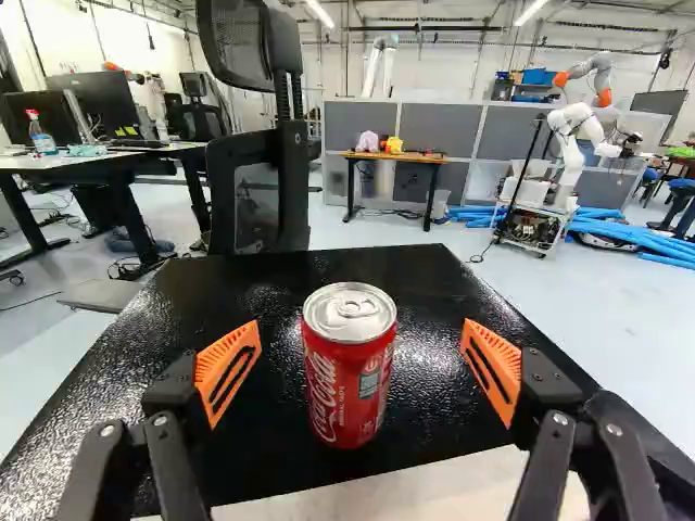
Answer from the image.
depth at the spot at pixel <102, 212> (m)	2.50
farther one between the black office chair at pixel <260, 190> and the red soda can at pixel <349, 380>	black office chair
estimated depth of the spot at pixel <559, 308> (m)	1.72
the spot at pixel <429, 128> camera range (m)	2.77
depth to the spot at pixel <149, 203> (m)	3.22
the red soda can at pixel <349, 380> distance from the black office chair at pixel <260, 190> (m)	0.53
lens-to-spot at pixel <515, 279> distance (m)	2.01
